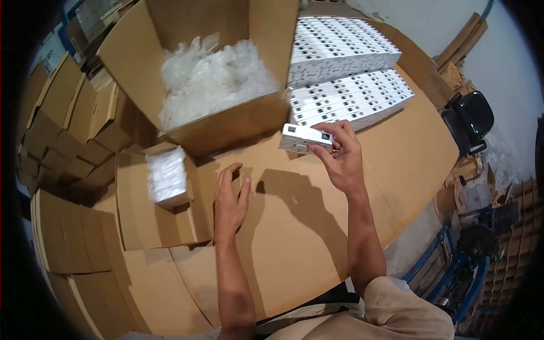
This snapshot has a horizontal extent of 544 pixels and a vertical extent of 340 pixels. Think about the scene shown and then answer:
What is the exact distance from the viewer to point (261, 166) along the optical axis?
0.45 m

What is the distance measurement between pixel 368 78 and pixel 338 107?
0.21 m

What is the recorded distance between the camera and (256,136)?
0.46 m

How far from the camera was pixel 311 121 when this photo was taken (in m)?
0.40

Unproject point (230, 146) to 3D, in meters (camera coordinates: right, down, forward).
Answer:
(-0.140, -0.032, 0.447)

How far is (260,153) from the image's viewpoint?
0.46m

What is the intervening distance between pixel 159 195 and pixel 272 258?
28.1 cm

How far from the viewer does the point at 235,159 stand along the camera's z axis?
17.27 inches

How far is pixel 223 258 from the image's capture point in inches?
11.09

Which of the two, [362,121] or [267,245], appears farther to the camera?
[362,121]

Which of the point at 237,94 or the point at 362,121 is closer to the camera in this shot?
the point at 237,94

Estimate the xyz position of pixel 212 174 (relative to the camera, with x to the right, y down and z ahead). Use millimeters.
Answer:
(-179, 41, 414)

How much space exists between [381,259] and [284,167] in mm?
341

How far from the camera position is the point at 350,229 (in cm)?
31.5

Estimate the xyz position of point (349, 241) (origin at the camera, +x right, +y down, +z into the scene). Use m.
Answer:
(0.138, 0.172, 0.315)

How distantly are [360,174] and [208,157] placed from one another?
36.2 centimetres

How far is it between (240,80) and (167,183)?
0.34 meters

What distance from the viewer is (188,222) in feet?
1.20

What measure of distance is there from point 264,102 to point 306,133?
0.430 feet

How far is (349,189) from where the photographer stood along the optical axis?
277mm
